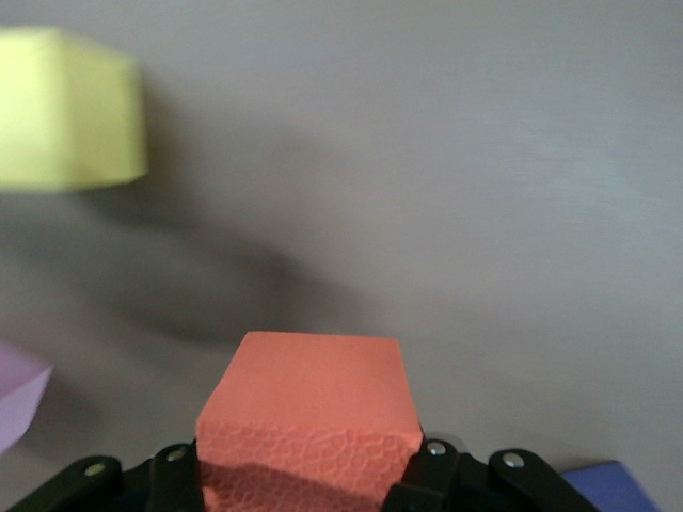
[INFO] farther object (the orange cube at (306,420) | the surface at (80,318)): the surface at (80,318)
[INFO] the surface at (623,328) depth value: 24.3 cm
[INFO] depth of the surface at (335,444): 10.6 cm
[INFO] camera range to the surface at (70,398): 28.5 cm
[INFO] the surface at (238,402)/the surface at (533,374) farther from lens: the surface at (533,374)
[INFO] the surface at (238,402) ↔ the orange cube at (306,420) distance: 2.1 cm
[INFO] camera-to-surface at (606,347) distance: 24.7 cm
